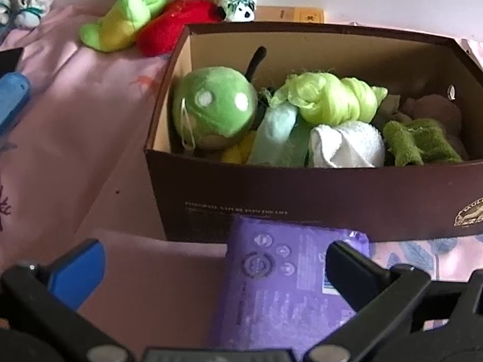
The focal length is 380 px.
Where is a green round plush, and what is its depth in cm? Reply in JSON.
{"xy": [213, 106], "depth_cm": 31.6}
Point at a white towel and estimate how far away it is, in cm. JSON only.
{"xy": [347, 145], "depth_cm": 28.3}
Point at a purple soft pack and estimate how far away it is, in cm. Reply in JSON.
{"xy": [284, 287], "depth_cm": 22.5}
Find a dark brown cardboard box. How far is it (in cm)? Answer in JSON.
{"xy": [334, 205], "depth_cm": 26.3}
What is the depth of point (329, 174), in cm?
23.8
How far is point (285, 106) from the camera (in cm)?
33.7
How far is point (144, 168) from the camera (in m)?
0.402
